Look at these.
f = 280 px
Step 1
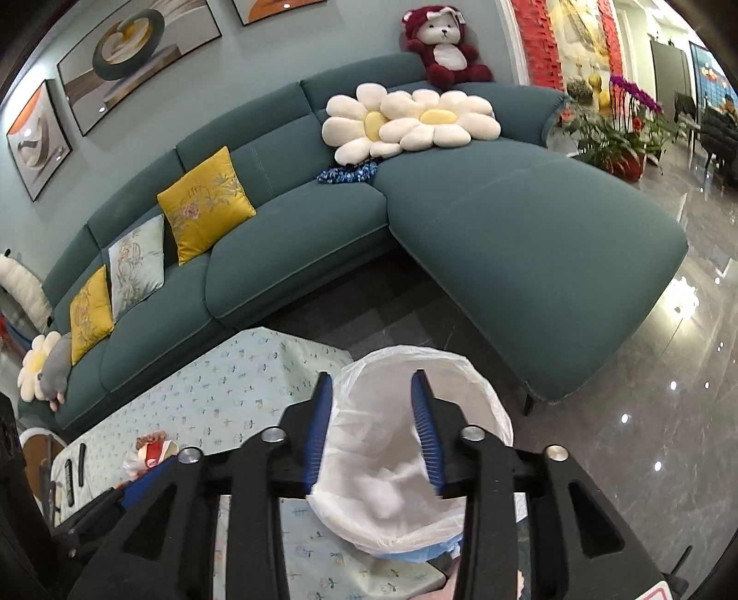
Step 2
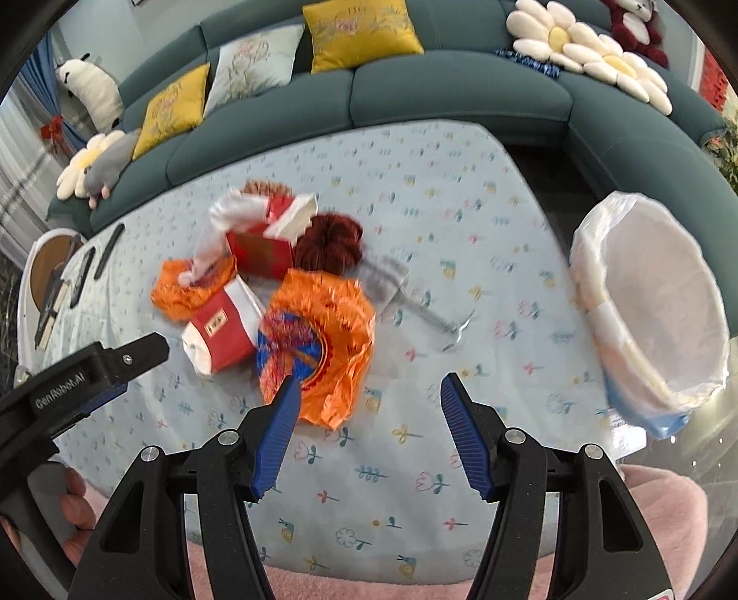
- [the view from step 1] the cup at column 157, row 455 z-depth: 14.7 inches
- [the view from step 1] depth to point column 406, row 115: 43.9 inches
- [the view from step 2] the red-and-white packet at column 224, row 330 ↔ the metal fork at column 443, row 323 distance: 7.7 inches
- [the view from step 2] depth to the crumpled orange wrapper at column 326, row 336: 8.6 inches
